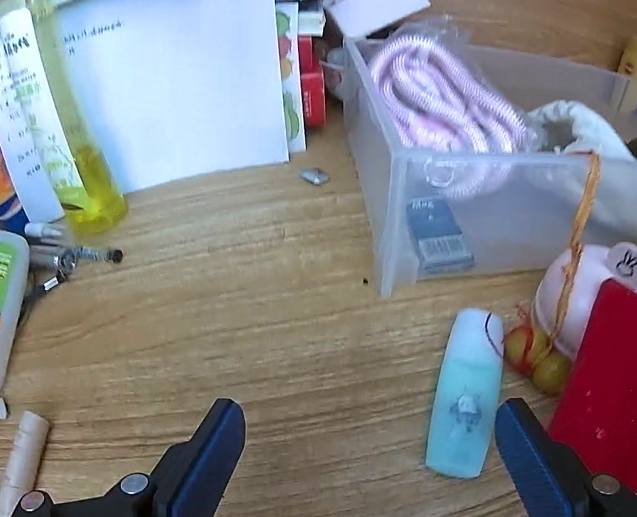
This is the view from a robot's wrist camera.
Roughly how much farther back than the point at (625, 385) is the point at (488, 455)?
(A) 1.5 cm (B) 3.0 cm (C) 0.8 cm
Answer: (B) 3.0 cm
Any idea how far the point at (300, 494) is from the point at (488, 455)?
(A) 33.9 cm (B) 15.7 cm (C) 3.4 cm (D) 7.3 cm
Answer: (D) 7.3 cm
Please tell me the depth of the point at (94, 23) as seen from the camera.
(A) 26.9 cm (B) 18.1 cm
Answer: (B) 18.1 cm
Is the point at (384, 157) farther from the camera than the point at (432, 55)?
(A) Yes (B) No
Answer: (B) No
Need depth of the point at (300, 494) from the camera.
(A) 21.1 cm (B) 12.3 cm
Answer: (B) 12.3 cm
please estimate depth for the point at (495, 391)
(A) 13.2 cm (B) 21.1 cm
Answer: (A) 13.2 cm
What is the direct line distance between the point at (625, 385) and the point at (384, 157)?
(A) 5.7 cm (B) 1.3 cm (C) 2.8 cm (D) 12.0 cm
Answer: (D) 12.0 cm
